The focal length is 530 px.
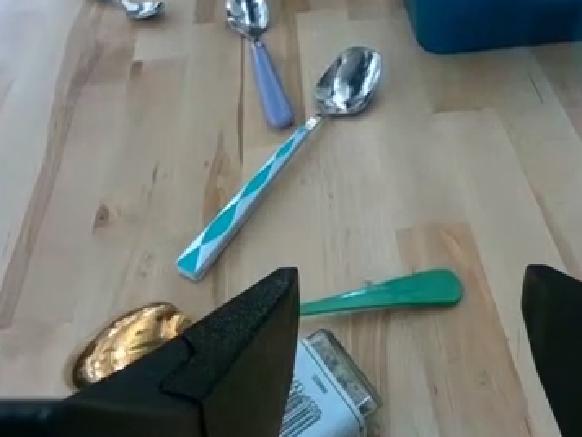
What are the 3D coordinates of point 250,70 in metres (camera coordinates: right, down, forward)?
(-0.030, -0.112, 0.404)

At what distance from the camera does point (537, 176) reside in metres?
0.307

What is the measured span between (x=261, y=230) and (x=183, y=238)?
45 mm

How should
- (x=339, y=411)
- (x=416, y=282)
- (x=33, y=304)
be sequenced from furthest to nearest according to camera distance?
(x=33, y=304) > (x=416, y=282) > (x=339, y=411)

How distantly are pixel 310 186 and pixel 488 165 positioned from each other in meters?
0.112

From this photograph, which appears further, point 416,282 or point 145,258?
point 145,258

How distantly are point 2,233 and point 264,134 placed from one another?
0.549 feet

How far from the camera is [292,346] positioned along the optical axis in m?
0.099

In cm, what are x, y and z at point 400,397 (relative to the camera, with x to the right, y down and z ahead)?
(5.1, 8.3, 24.4)

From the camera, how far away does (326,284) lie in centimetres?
28.5

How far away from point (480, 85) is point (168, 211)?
23.0 cm

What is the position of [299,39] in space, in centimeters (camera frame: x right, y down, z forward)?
(0.7, -14.4, 42.2)

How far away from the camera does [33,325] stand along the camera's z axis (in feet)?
0.972

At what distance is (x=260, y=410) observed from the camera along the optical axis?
82mm

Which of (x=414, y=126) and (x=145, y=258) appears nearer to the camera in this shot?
(x=145, y=258)

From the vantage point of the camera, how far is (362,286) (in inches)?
11.06

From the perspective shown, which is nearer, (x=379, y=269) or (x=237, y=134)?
(x=379, y=269)

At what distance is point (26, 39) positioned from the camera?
46.4 cm

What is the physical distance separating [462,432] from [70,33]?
0.430 m

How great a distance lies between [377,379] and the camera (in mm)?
251

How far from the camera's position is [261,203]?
325mm

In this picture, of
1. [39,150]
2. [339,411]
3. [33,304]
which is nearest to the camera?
[339,411]

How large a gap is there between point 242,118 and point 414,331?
7.62 inches
